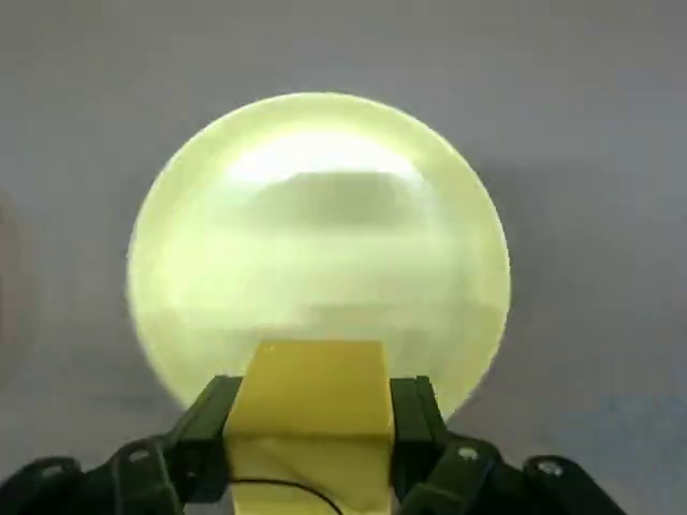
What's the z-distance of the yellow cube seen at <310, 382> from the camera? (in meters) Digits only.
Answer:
0.126
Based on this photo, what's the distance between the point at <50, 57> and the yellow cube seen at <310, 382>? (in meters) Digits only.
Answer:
0.207
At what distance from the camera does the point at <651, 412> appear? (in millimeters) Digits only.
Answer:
230
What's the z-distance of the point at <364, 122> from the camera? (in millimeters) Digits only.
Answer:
197
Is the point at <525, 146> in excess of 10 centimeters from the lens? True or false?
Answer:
True
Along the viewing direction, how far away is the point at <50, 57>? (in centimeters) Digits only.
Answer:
20.2
